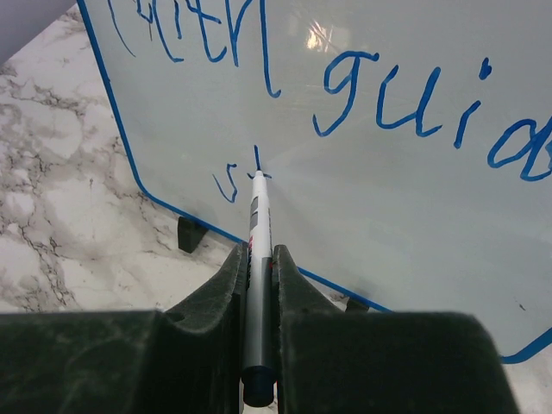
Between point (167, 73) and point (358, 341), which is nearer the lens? point (358, 341)
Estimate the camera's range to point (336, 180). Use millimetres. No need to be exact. 176 mm
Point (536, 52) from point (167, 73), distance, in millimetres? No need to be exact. 168 mm
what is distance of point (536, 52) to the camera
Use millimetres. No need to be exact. 106 mm
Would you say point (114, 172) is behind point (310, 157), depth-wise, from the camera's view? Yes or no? yes
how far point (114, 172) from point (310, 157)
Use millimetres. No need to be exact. 241 mm
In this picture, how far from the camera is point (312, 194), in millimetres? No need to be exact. 191 mm
